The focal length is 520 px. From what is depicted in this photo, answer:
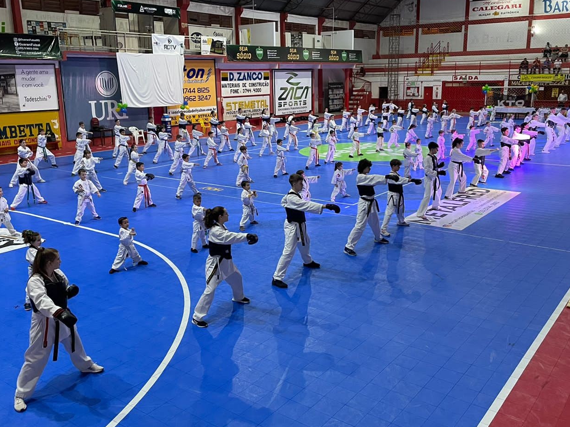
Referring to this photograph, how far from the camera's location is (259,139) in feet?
113

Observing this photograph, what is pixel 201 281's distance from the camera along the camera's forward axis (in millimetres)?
10599

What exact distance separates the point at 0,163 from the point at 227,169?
11.5 meters

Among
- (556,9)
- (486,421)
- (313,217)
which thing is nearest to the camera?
(486,421)

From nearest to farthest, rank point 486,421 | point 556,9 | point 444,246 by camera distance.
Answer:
point 486,421 < point 444,246 < point 556,9

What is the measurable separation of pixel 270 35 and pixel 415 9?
21385mm

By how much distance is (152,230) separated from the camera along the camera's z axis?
14.2 meters

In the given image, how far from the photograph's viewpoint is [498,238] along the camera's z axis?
12.6 metres

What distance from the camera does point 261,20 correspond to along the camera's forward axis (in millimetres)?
44243

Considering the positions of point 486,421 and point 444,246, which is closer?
point 486,421

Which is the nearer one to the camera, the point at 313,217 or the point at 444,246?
the point at 444,246

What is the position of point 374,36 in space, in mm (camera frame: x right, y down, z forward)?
(10059, -19876, 57502)

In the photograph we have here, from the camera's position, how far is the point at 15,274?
37.2 ft

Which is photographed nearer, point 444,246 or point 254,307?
point 254,307

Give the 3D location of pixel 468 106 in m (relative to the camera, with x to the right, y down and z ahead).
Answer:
(17.99, -10.49, 50.25)

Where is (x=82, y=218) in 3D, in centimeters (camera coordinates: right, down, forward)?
(-603, 15, 1548)

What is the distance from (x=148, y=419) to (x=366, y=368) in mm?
2945

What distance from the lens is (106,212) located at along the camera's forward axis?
16201 mm

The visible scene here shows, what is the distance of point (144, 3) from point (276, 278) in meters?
27.4

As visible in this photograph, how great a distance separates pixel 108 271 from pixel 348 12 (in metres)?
46.9

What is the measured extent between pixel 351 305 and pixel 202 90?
30060 mm

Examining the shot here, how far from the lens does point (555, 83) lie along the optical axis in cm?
4362

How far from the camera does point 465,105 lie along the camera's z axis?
165 feet
